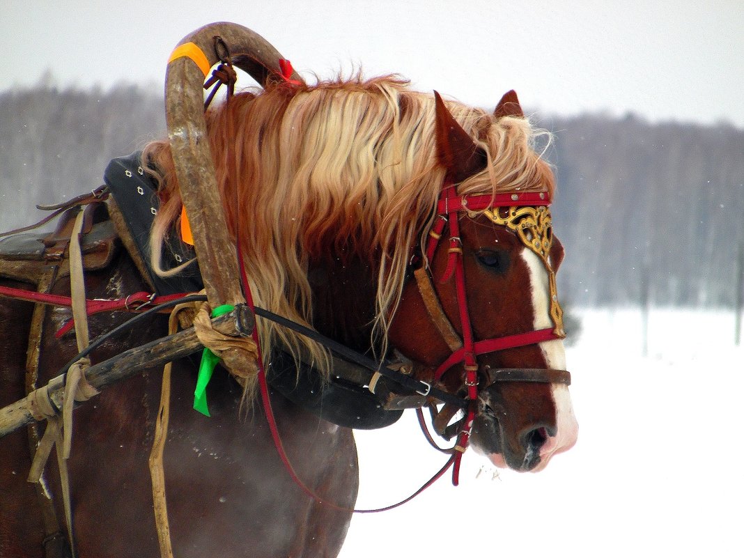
how long is the bridle actually, not in the image
[meters]
Answer: 0.56 m
What's the bridle's width? [meters]
Answer: 0.27 m
Estimate the distance between the camera and the green ribbon. [meters]
Answer: 1.56 m
